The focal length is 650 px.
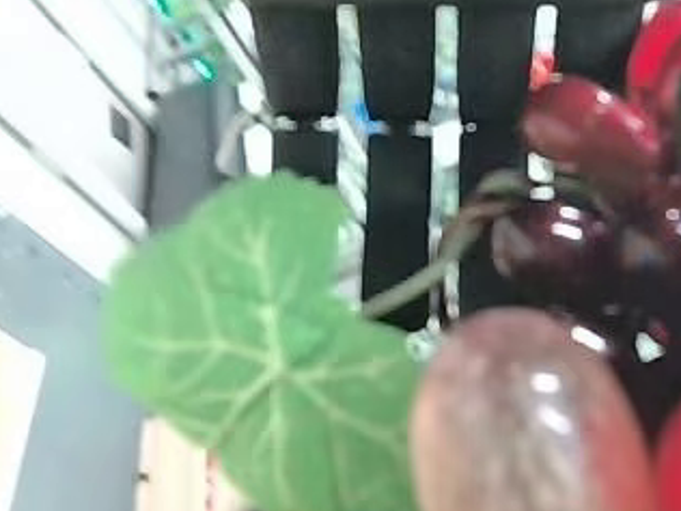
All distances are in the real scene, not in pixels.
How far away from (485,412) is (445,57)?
67 millimetres

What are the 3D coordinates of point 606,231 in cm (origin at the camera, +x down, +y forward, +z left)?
(-0.3, 7.4, -3.2)

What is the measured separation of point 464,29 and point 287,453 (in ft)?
0.209

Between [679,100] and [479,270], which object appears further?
[479,270]

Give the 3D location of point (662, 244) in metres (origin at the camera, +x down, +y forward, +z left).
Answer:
(-0.001, 0.067, -0.035)

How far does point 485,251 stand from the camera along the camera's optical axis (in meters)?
0.088

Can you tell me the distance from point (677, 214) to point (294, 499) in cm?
5.9

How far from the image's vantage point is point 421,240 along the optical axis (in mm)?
116

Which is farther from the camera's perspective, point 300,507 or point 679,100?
point 300,507

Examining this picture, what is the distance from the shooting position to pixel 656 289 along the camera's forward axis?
0.067 metres

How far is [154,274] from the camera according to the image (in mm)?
103

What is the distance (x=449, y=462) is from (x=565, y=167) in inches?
1.71

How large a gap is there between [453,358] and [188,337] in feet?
0.151

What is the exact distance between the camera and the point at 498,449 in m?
0.061

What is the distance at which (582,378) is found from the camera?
2.44 inches

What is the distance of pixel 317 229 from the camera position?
0.317 feet

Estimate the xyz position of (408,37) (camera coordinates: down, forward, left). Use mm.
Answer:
(-35, 102, -11)

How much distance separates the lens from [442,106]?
11.6 centimetres

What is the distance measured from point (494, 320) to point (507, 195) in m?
0.026

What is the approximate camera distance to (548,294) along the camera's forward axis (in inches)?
3.02
